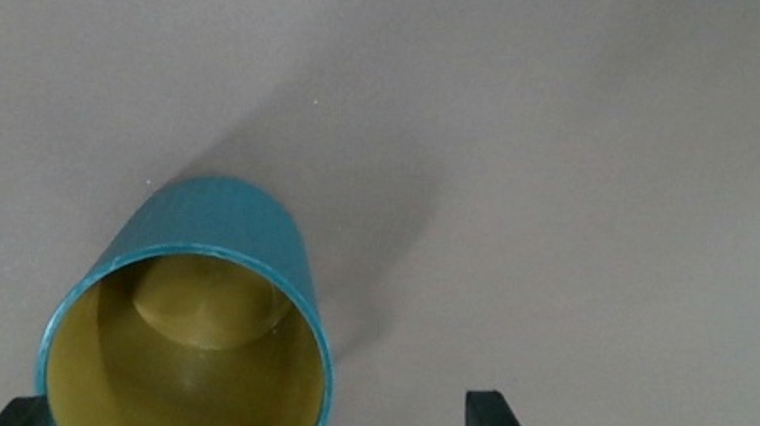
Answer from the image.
Q1. The cup located at (185, 365) sideways from the fingers: how far?
A. right by 3.2 centimeters B. left by 3.2 centimeters
A1. B

Q2. How far is it, along the gripper's heading, from the fingertips to the cup located at (185, 365)?
A. 9.2 centimeters B. 6.1 centimeters
A2. A

